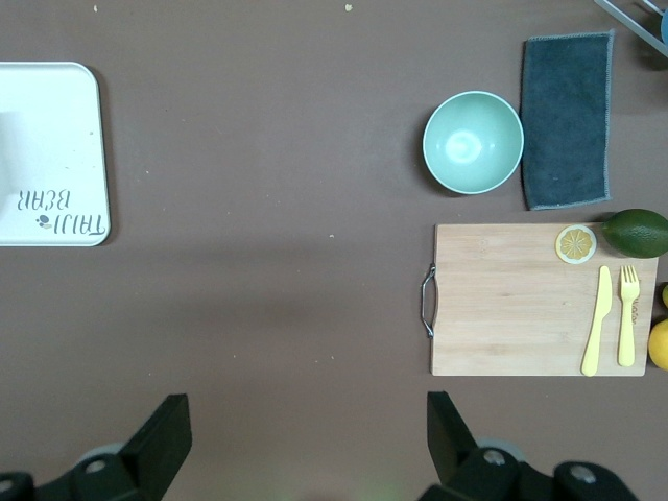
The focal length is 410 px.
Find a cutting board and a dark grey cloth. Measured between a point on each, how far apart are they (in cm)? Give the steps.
Cutting board: pixel (514, 313), depth ≈ 61.0 cm
Dark grey cloth: pixel (565, 112), depth ≈ 56.9 cm
Gap in the image plane ≈ 29.8 cm
Depth gap = 61.0 - 56.9 = 4.1 cm
Distance = sqrt(gap in the image plane^2 + depth gap^2) = sqrt(29.8^2 + 4.1^2) = 30.1 cm
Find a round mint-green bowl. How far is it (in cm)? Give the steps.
Pixel: (474, 135)
Edges: (436, 179), (509, 105)
Size in the image = sqrt((509 - 436)^2 + (179 - 105)^2) = 104 px
Actual size ≈ 13.2 cm
Depth = focal length * actual size / size in the image = 410 * 13.2 / 104 = 52.0 cm
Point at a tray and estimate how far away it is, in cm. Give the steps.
Pixel: (54, 204)
Edges: (54, 63), (54, 245)
Size in the image = 245 - 63 = 182 px
Actual size ≈ 26.7 cm
Depth = focal length * actual size / size in the image = 410 * 26.7 / 182 = 60.1 cm
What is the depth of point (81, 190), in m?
0.60
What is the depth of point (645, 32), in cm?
54.5
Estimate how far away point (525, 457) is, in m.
0.66
